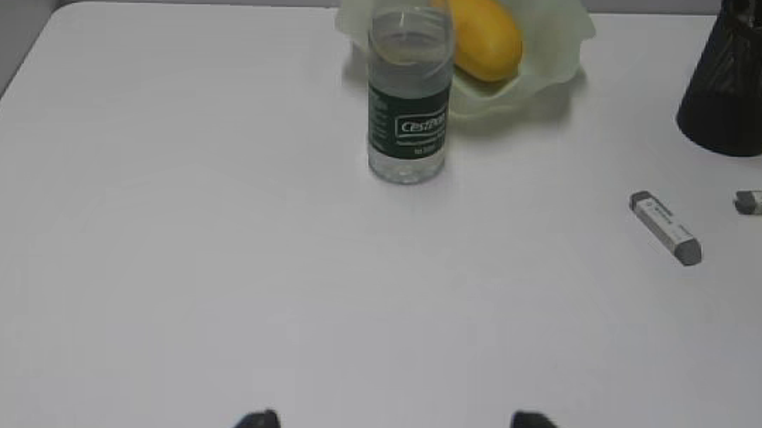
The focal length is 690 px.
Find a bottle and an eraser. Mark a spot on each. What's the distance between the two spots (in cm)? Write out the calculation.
Bottle: pixel (412, 38), depth ≈ 44.2 cm
Eraser: pixel (656, 216), depth ≈ 48.9 cm
Offset across the image ≈ 20.5 cm
Depth offset = 48.9 − 44.2 = 4.7 cm
Total distance = √(offset across the image² + depth offset²) = √(20.5² + 4.7²) = 21.0 cm
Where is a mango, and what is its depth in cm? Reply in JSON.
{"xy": [487, 36], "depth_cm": 57.1}
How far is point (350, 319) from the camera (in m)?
0.433
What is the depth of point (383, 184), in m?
0.519
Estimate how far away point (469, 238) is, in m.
0.483
